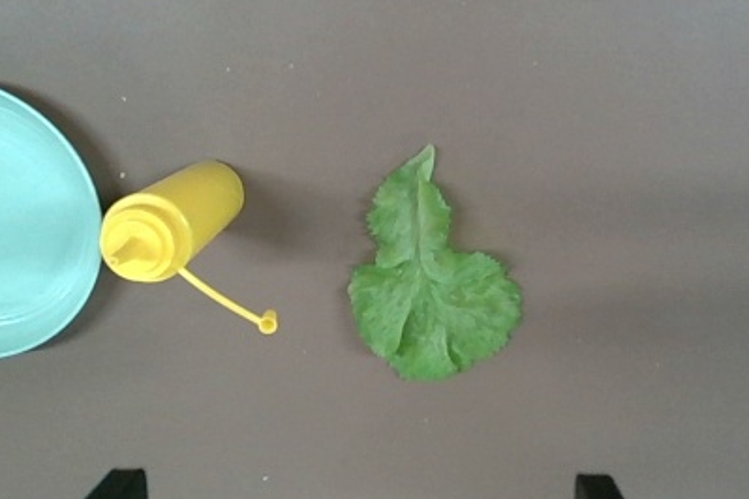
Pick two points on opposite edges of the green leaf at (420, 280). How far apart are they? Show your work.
Actual size ≈ 14.1 cm
Endpoints: (373, 203), (472, 364)
Apparent size = sqrt((472 - 373)^2 + (364 - 203)^2) = 189 px
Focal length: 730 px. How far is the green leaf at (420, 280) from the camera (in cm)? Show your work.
Distance from the camera = focal length * actual size / apparent size = 730 * 14.1 / 189 = 54.5 cm
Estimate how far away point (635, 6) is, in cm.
48.3
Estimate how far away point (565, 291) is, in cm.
52.9
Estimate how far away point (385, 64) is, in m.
0.490
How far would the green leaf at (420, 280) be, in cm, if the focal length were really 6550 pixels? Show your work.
Distance from the camera = focal length * actual size / apparent size = 6550 * 14.1 / 189 = 488.7 cm
